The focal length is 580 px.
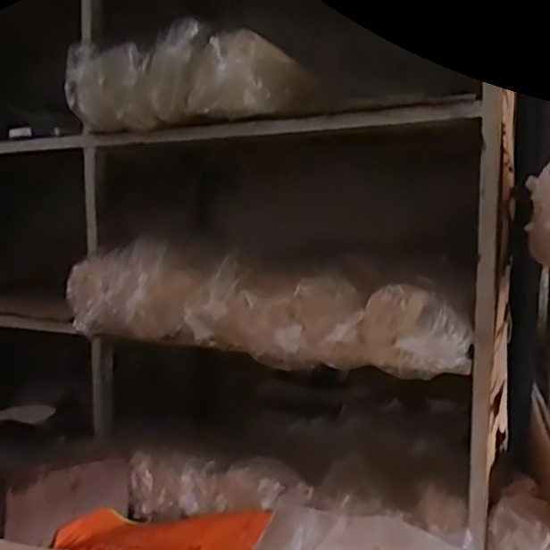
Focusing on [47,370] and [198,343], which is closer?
[198,343]

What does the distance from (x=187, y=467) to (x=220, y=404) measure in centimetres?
35.0

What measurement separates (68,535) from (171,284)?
0.454 m

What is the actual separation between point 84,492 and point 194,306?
0.387 metres

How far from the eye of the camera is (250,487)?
1032 mm

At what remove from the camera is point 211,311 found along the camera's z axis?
93.4cm

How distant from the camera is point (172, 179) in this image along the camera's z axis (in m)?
1.368

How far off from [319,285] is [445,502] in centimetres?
39.3

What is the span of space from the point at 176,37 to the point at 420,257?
613mm

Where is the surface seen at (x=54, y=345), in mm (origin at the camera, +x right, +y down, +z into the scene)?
(-571, 182, 1501)

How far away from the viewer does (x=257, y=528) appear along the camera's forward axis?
3.062 ft

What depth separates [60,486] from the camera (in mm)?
964

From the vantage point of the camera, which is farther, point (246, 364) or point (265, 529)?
point (246, 364)

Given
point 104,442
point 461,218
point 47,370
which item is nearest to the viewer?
point 461,218

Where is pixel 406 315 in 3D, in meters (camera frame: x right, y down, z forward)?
(0.191, 0.059, 0.839)

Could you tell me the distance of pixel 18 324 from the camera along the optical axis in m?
1.309

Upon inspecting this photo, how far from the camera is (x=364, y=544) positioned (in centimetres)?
88.6

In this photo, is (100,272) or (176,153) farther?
(176,153)

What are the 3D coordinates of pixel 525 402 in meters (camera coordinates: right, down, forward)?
(0.500, 0.254, 1.155)

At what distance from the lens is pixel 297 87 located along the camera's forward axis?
38.67 inches

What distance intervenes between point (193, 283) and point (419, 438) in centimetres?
58.5

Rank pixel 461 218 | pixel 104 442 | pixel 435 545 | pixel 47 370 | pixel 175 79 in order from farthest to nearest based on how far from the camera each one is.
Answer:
pixel 47 370, pixel 104 442, pixel 461 218, pixel 175 79, pixel 435 545

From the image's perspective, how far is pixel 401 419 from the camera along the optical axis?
124.6 cm
